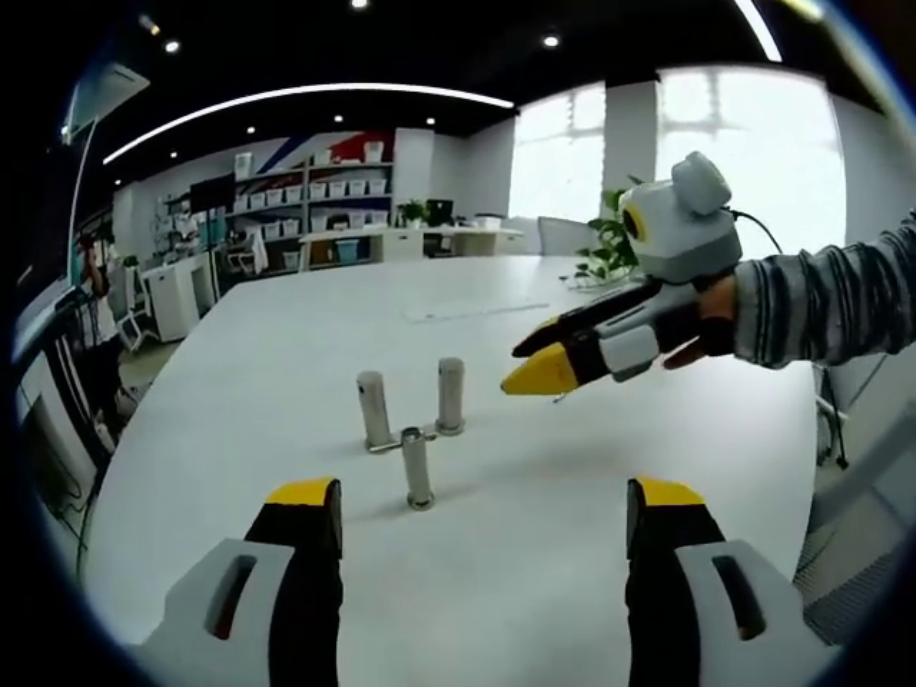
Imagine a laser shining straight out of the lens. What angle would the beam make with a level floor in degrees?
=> 25 deg
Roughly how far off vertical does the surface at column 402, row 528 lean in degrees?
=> 90 deg
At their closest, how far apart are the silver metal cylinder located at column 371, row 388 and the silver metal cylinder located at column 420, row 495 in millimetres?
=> 53 millimetres
